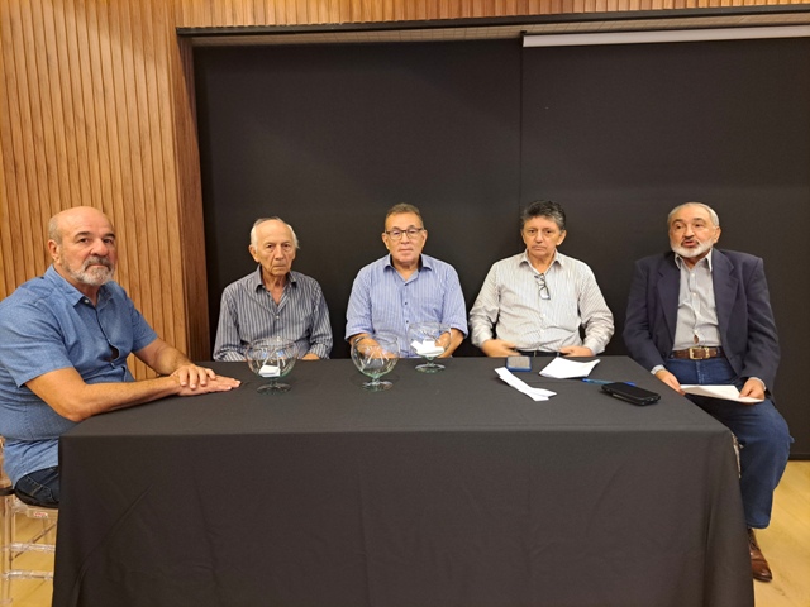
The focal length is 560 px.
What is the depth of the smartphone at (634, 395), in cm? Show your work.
Opposite edges: (603, 384), (656, 403)
Actual size across the line of sight: about 16.1 cm
Size in the image = sqrt((656 - 603)^2 + (403 - 384)^2) = 56 px
Depth = focal length * actual size / size in the image = 560 * 16.1 / 56 = 161.0 cm
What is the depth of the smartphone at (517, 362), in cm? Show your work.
Opposite edges: (505, 363), (531, 363)
Actual size across the line of sight: about 8.9 cm
Size in the image = 531 - 505 = 26 px
Depth = focal length * actual size / size in the image = 560 * 8.9 / 26 = 191.7 cm
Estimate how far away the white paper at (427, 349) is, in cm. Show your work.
Opposite edges: (412, 347), (443, 347)
Actual size across the line of sight: about 11.0 cm
Size in the image = 443 - 412 = 31 px
Depth = focal length * actual size / size in the image = 560 * 11.0 / 31 = 198.7 cm
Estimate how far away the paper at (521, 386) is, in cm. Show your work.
Opposite edges: (495, 371), (549, 399)
Actual size across the line of sight: about 18.3 cm
Size in the image = sqrt((549 - 495)^2 + (399 - 371)^2) = 61 px
Depth = focal length * actual size / size in the image = 560 * 18.3 / 61 = 168.0 cm
